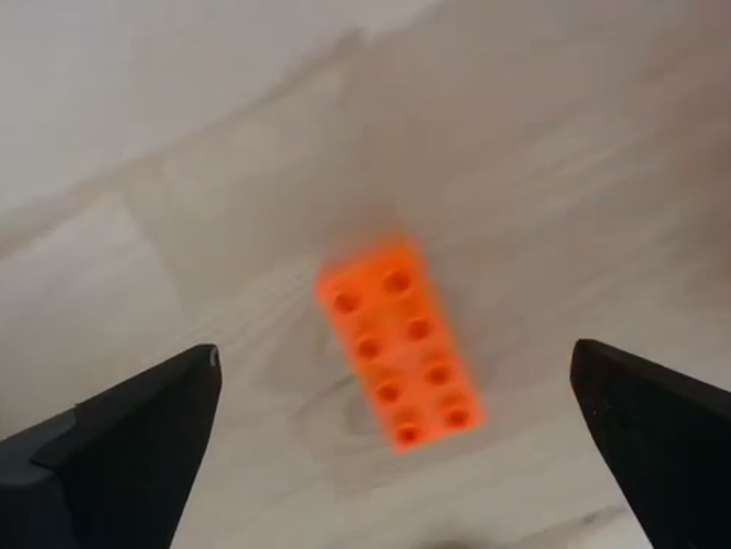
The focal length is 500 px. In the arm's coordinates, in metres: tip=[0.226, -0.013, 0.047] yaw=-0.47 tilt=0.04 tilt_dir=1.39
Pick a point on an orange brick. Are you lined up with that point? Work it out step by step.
Orange brick: at (401, 351)
Going straight down, the gripper lands at: (387, 304)
Gap right in the picture ≈ 0.005 m
Gap up in the picture ≈ -0.016 m
Picture right, in the arm's axes = (cos(yaw), sin(yaw)) = (cos(-0.47), sin(-0.47)) = (0.892, -0.453)
Picture up, in the arm's axes = (-sin(yaw), cos(yaw)) = (0.453, 0.892)
Move = gap right × picture right + gap up × picture up = 0.005 × (0.892, -0.453) + (-0.016) × (0.453, 0.892) = (-0.003, -0.017) m
Goal = tip + move = (0.226, -0.013) + (-0.003, -0.017) = (0.223, -0.030) m
Distance to move = √((-0.003)² + (-0.017)²) = 0.017 m
Lined up (within 0.02 m)? 0.017 < 0.02, so yes
